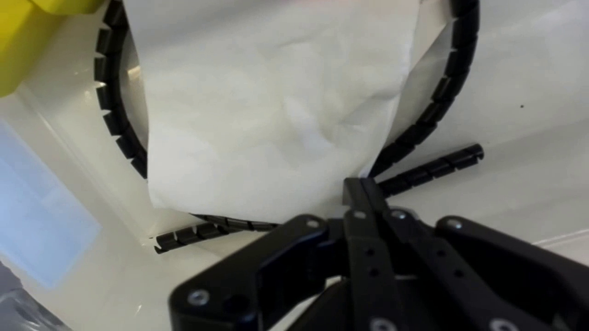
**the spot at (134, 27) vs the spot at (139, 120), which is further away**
Between the spot at (134, 27) and the spot at (139, 120), the one lying at greater depth is the spot at (139, 120).

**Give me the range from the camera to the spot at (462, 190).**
From the viewpoint of this photo, the spot at (462, 190) is 7.8 in away.

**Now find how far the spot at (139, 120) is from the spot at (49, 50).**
Measured in 3D, the distance from the spot at (49, 50) to the spot at (139, 120) is 1.9 in.

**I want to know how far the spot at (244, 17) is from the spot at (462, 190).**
Taking depth into account, the spot at (244, 17) and the spot at (462, 190) are 6.0 in apart.

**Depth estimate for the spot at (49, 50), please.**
The distance between the lens and the spot at (49, 50) is 6.2 in.

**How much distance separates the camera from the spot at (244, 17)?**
The range from the camera to the spot at (244, 17) is 5.7 in.

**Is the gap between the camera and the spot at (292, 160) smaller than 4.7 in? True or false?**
False

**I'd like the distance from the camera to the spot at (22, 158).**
From where the picture was taken, the spot at (22, 158) is about 6.6 in away.

